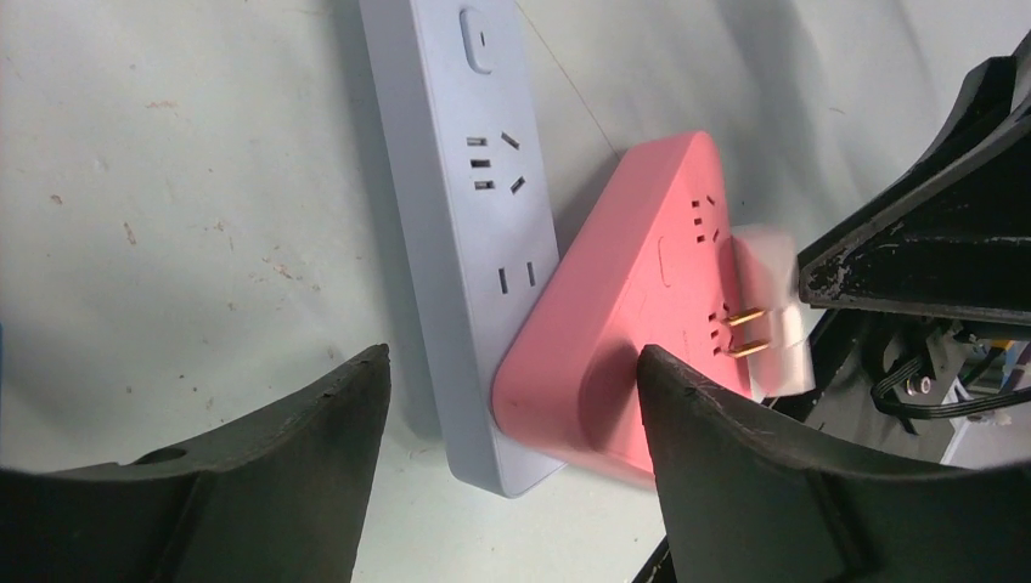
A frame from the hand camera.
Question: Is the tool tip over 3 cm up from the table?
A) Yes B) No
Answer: A)

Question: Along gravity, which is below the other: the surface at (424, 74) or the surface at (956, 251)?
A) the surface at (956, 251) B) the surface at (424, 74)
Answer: B)

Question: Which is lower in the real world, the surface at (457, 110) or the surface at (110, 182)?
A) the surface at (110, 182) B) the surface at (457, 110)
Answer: A)

